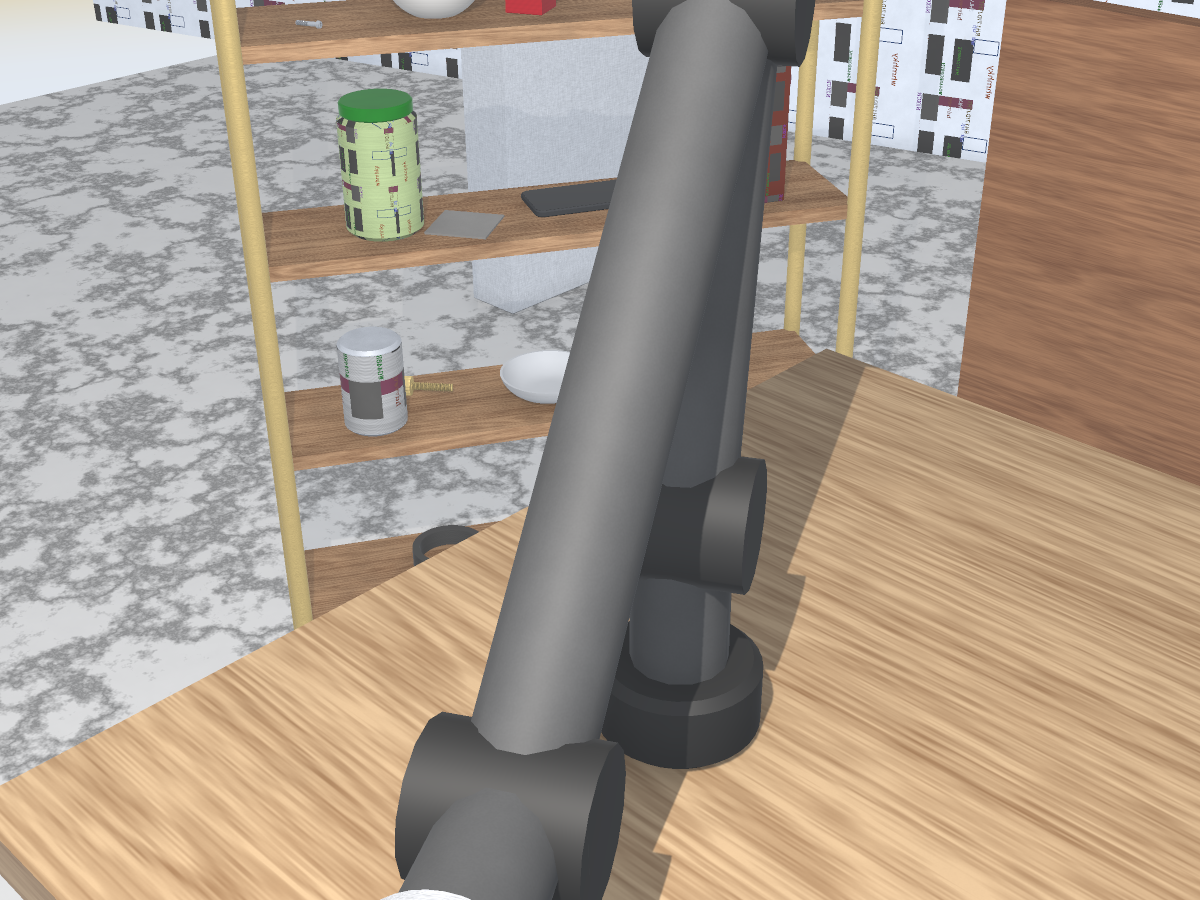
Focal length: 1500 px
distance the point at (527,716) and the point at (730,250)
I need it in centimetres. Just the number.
19.2
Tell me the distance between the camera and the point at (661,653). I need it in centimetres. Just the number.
60.0
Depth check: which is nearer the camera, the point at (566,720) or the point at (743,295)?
point at (566,720)
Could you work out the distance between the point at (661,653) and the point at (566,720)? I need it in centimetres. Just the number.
14.9
